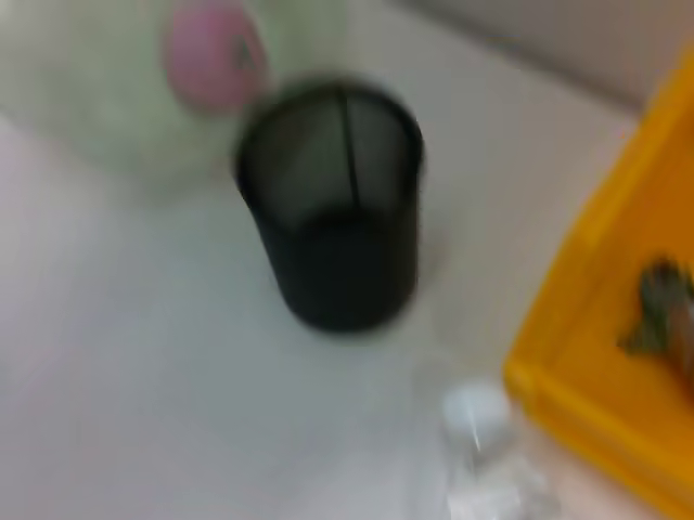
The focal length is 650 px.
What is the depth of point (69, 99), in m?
0.42
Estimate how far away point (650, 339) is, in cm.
32.4
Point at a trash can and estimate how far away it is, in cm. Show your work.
Pixel: (331, 156)
Edge pixels: (320, 329), (334, 80)
Size in pixels = sqrt((334 - 320)^2 + (329 - 80)^2) = 249 px
Real size: about 12.8 cm
Distance from the camera = focal length * real size / size in pixels = 650 * 12.8 / 249 = 33.4 cm
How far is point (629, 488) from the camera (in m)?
0.31
